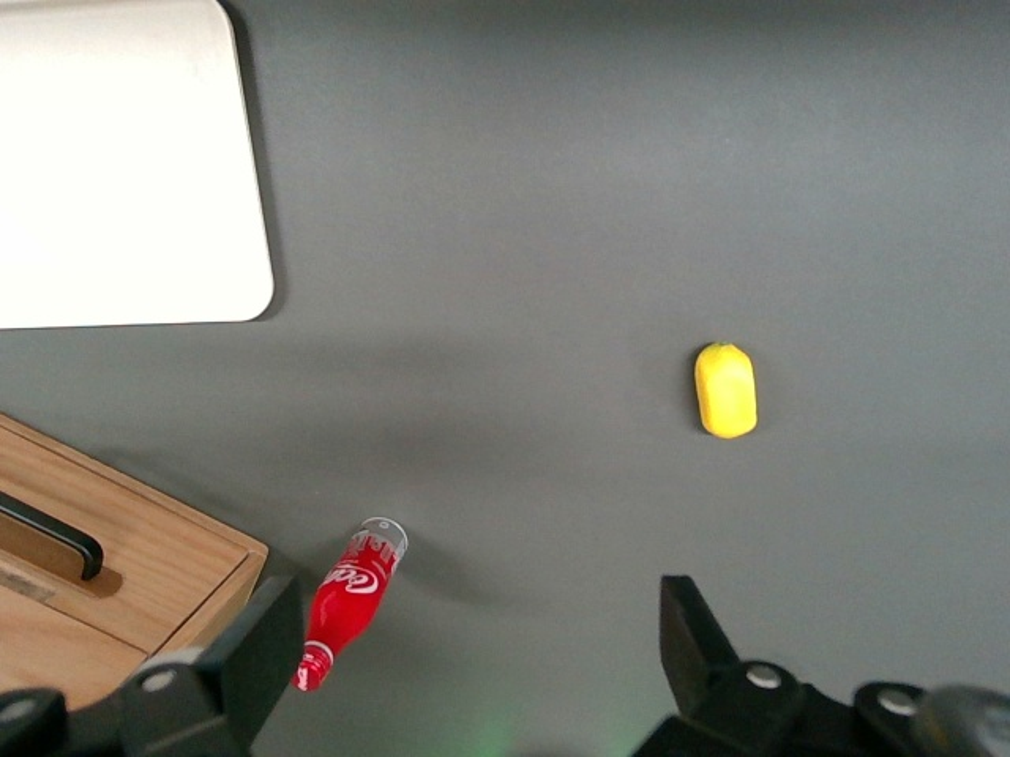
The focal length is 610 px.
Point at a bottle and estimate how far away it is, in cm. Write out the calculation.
Position in the image: (351, 603)
Opposite edges: (316, 590), (373, 618)
Size in the image = √((373 − 316)² + (618 − 590)²) = 64 px
Real size ≈ 5.2 cm
Distance from the camera = focal length × real size ÷ size in the image = 610 × 5.2 ÷ 64 = 49.6 cm
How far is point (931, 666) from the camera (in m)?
0.596
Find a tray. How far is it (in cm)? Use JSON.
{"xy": [127, 160], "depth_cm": 52.2}
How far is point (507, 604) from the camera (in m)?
0.620
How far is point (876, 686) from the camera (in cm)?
9.3
